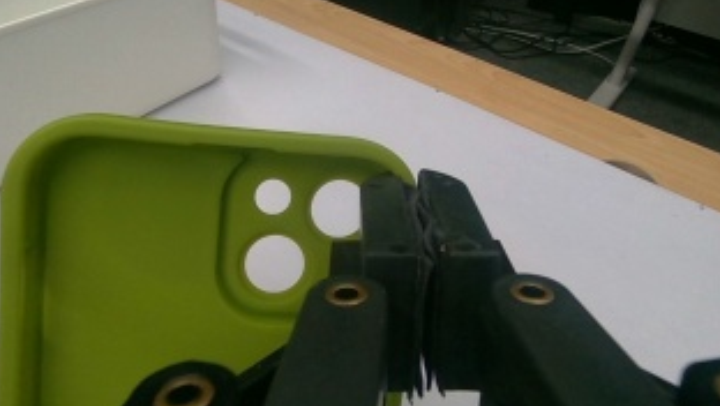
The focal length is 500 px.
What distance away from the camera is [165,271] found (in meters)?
0.092

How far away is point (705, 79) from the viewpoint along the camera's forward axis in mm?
1672

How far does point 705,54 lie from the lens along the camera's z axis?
5.752ft

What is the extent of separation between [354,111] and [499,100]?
13.7 centimetres

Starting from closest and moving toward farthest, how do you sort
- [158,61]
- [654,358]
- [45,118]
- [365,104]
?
[654,358]
[45,118]
[158,61]
[365,104]

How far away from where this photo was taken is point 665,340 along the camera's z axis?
0.252 meters

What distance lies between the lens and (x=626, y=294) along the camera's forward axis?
10.62 inches

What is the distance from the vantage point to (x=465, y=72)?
0.455m

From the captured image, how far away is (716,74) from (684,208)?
1782 mm

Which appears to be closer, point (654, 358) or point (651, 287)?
point (654, 358)

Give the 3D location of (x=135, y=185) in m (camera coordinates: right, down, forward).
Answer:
(-0.039, -0.003, 0.088)

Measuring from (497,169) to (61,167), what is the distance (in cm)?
28.8

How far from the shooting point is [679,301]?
268 mm

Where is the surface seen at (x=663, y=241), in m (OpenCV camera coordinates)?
(0.181, 0.023, 0.297)

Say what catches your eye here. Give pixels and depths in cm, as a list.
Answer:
- case (155,287): 9.2 cm

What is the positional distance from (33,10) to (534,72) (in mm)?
1614

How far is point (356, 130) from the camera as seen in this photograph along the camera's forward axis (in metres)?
0.358

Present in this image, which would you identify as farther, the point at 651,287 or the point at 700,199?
the point at 700,199
